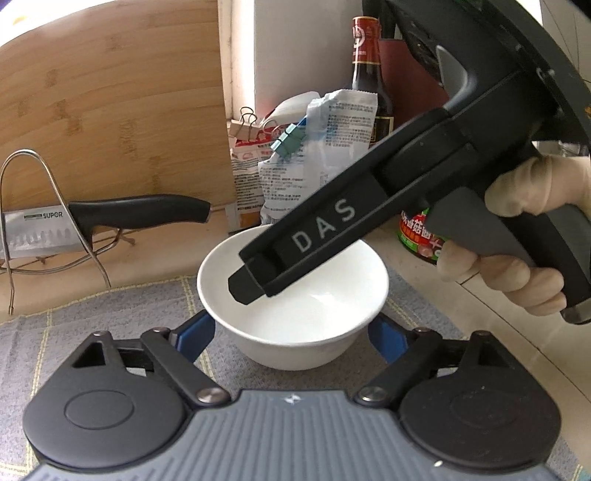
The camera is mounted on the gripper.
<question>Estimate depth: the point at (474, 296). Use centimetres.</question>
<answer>21.0 centimetres</answer>
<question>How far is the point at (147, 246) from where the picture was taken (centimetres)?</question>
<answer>27.8 centimetres</answer>
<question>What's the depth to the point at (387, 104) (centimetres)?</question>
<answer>25.3 centimetres</answer>
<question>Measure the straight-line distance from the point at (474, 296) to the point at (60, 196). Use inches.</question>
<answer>14.6 inches</answer>
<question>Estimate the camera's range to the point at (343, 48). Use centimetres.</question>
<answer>30.4 centimetres</answer>
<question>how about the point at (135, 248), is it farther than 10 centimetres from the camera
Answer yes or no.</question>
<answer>yes</answer>
